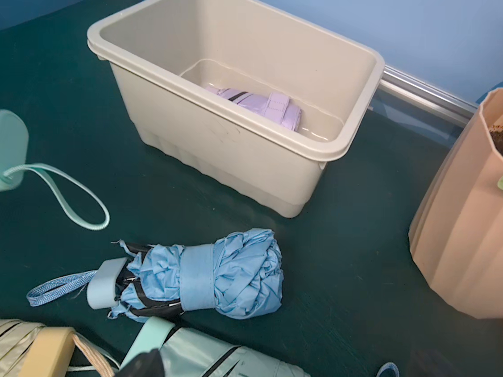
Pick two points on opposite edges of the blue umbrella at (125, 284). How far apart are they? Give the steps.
Real span: about 25.2 cm
Endpoints: (28, 293), (282, 270)
Span in pixels = sqrt((282 - 28)^2 + (293 - 270)^2) = 255 px
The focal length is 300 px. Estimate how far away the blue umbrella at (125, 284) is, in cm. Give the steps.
Depth = focal length * real span / span in pixels = 300 * 25.2 / 255 = 29.6 cm
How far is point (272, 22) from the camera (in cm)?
41.4
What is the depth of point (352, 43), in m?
0.396
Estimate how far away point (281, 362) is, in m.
0.286
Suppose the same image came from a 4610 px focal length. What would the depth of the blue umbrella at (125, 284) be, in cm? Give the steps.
Depth = focal length * real span / span in pixels = 4610 * 25.2 / 255 = 455.6 cm
